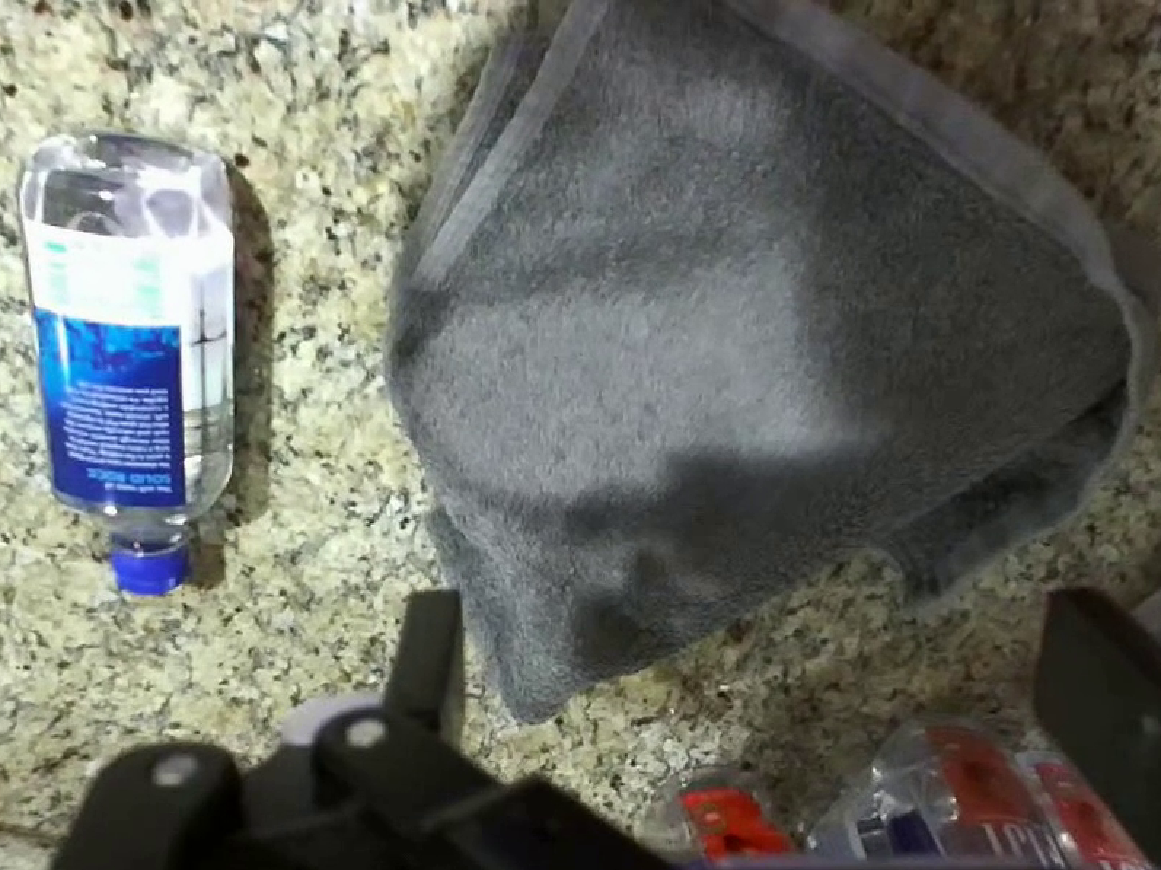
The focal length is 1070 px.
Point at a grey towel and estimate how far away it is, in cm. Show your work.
Location: (727, 335)
Edge pixels: (393, 403), (1079, 197)
Apparent span = √((1079 − 393)² + (403 − 197)²) = 716 px
Real span ≈ 25.1 cm
Depth = focal length × real span / apparent span = 1070 × 25.1 / 716 = 37.5 cm
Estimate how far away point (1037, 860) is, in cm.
47.1
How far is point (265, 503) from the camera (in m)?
0.474
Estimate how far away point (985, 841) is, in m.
0.476
